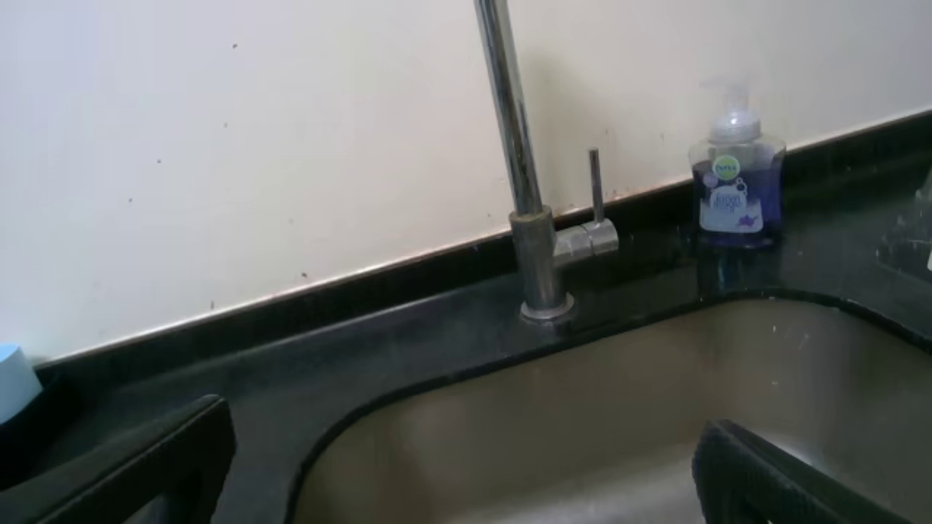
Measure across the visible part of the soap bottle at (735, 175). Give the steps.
Actual size ≈ 16.2 cm
Edges: (732, 246), (739, 83)
Size in pixels = √((739 − 732)² + (246 − 83)²) = 163 px
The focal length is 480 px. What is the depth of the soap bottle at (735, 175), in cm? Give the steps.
Distance = focal length × actual size / size in pixels = 480 × 16.2 / 163 = 47.7 cm
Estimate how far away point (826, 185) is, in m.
0.56
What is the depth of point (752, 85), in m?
0.54
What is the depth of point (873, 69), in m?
0.56
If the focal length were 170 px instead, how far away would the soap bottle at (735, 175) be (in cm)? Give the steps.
Distance = focal length × actual size / size in pixels = 170 × 16.2 / 163 = 16.9 cm
